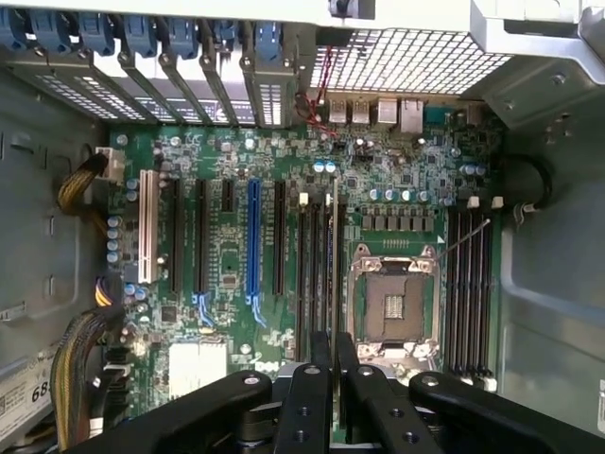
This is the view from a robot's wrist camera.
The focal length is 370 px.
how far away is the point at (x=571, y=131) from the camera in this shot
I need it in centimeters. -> 23.7 centimeters.
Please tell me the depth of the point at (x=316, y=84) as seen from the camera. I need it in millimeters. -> 257 millimeters.
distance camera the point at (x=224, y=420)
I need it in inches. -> 3.5 inches.
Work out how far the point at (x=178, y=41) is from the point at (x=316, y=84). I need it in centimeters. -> 10.7 centimeters.
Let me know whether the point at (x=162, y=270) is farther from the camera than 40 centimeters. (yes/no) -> No.
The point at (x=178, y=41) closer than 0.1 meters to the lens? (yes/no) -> No.
